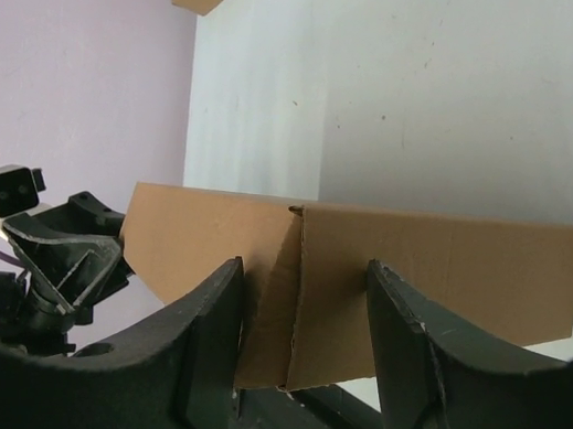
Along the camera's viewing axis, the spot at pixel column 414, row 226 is 0.16 m out.
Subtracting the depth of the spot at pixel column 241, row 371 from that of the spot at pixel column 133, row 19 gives 0.78 m.
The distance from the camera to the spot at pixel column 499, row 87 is 0.27 m.
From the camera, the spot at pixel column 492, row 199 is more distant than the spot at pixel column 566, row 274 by 0.05 m.
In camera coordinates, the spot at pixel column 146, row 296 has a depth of 0.90 m.
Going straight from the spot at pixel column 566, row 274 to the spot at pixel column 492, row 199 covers 0.07 m.
